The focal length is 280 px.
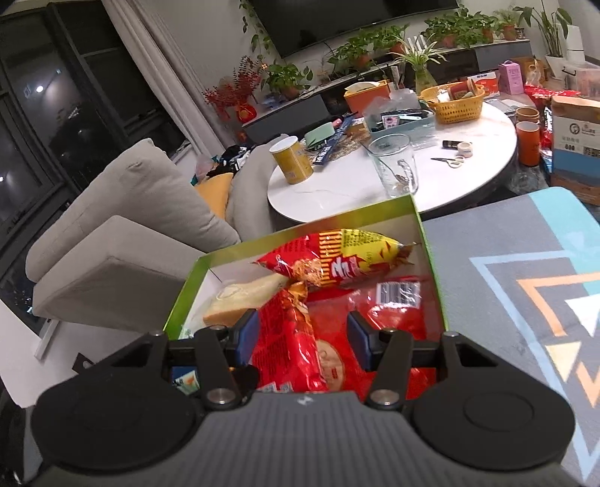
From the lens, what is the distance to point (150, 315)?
1.964 ft

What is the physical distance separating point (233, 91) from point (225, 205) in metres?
1.578

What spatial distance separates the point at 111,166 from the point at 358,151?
0.631 meters

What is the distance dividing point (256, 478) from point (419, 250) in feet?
0.682

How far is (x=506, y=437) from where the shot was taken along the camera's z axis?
0.034m

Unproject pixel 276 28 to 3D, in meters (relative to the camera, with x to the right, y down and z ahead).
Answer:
(-0.204, -1.732, 1.674)

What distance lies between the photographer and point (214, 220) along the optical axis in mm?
562

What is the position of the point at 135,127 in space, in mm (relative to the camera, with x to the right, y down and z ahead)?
(-1168, -849, 1551)

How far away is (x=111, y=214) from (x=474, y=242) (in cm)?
53.6

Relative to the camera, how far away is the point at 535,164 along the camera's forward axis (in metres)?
0.498

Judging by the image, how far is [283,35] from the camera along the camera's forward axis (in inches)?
67.69

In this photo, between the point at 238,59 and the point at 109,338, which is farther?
the point at 238,59

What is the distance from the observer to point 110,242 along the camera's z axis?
339 mm

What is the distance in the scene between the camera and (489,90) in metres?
1.489

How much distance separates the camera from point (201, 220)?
0.523 m

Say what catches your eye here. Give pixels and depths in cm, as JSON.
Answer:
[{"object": "beige sofa", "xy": [124, 240], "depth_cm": 36.0}]

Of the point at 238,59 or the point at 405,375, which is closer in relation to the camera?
the point at 405,375

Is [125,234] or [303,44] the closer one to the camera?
[125,234]
